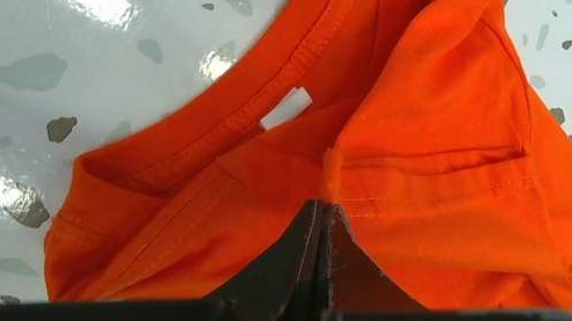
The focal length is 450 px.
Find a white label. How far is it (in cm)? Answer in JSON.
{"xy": [290, 107], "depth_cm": 21.3}
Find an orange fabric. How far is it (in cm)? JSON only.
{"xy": [473, 202], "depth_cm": 25.3}
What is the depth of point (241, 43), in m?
0.207
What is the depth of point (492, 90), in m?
0.248
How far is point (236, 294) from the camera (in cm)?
7.7
